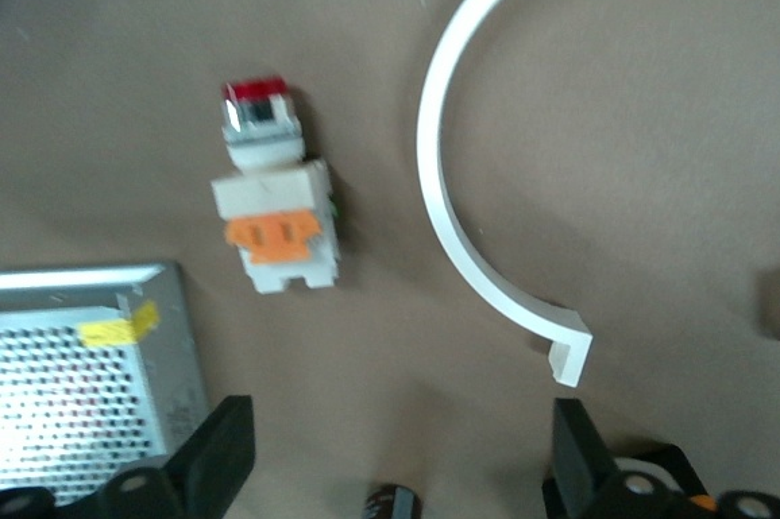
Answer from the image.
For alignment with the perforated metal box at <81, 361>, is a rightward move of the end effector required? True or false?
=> False.
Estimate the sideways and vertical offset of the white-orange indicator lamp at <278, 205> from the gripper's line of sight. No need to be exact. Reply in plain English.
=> Move 5 cm left and 7 cm up.
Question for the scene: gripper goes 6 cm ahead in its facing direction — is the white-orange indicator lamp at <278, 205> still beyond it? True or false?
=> False.
